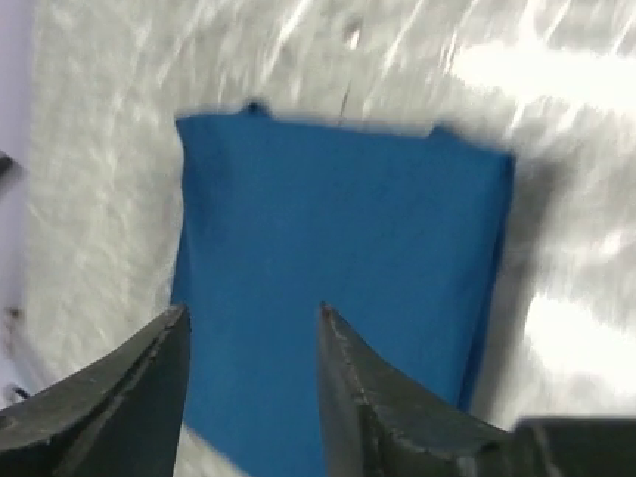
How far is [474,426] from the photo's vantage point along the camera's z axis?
0.248ft

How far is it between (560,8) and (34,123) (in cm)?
60.5

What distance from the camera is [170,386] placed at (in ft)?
0.385

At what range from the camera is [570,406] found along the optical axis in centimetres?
21.8

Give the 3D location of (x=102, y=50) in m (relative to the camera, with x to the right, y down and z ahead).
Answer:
(-0.190, -0.165, 0.497)

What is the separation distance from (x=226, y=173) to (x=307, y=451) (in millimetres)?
159

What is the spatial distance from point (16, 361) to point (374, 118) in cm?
69.4

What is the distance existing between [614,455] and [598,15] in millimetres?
207

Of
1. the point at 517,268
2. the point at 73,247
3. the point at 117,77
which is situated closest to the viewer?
the point at 517,268

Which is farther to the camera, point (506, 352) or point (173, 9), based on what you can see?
point (173, 9)

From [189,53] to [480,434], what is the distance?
1.223 feet

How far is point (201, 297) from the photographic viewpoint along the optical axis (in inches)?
13.81

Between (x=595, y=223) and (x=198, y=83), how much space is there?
27.1 cm

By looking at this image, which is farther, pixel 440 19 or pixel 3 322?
pixel 3 322

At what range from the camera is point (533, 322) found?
226 millimetres

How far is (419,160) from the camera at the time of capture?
240 mm

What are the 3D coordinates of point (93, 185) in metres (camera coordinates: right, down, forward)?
(-0.212, -0.050, 0.532)

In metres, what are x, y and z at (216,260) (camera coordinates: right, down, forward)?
(-0.061, 0.013, 0.340)

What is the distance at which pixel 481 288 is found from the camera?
0.223m

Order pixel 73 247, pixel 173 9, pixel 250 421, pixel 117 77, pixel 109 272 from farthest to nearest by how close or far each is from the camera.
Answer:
pixel 73 247, pixel 109 272, pixel 117 77, pixel 173 9, pixel 250 421

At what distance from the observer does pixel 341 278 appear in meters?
0.278

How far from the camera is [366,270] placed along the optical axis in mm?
266
